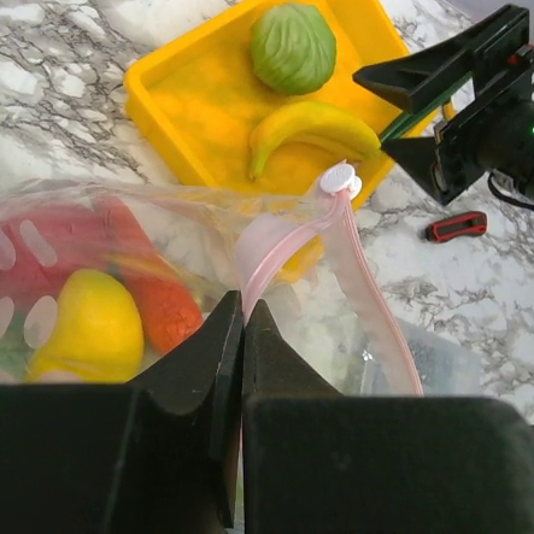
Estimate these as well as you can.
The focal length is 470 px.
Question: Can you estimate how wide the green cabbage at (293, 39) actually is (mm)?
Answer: about 95 mm

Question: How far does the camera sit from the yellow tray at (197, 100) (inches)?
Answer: about 19.7 in

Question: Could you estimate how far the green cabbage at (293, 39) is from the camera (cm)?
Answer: about 48.1 cm

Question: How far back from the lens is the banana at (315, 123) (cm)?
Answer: about 49.3 cm

